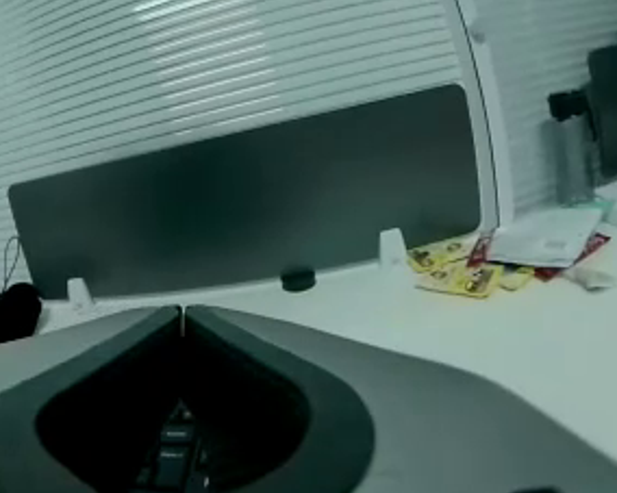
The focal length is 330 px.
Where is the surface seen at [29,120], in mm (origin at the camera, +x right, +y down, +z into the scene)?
(-485, -197, 406)

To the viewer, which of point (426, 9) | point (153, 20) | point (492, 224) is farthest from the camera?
point (492, 224)

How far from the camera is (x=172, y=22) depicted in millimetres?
396

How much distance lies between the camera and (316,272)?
539 millimetres

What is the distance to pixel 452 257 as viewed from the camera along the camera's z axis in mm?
510

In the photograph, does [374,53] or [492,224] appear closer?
[374,53]

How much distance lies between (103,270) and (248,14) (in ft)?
1.618

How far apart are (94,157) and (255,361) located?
0.522 m

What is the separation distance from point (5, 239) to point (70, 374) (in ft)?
2.191

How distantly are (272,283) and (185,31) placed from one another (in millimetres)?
426

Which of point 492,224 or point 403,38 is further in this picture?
point 492,224

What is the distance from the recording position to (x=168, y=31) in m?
0.400

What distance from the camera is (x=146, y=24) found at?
38.9 centimetres

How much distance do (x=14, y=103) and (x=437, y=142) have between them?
733mm

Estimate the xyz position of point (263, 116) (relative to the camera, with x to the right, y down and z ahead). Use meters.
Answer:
(-0.060, -0.193, 0.467)

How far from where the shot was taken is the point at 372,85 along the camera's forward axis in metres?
0.477

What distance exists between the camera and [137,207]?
18.27 inches

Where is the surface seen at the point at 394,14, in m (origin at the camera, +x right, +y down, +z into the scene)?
(0.159, -0.344, 0.444)

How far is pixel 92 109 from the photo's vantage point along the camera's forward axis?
16.58 inches

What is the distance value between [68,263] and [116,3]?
473 millimetres

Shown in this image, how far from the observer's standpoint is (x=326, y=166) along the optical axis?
47.9 cm

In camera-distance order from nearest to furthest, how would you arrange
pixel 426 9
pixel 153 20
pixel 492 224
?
pixel 153 20 → pixel 426 9 → pixel 492 224

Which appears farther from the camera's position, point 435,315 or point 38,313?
point 38,313
